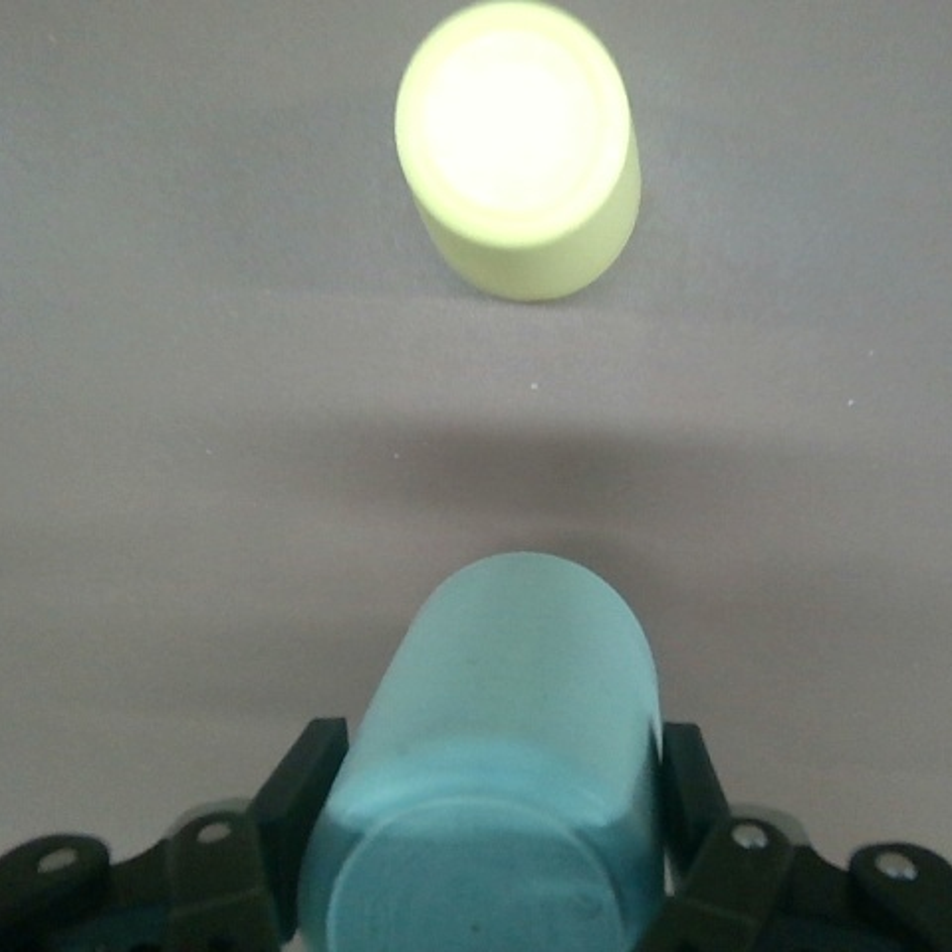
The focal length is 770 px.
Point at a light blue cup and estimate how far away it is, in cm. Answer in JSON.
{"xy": [486, 824], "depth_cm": 11.0}
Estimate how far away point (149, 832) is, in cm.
30.9
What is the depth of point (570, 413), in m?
0.28
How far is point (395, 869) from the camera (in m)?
0.11
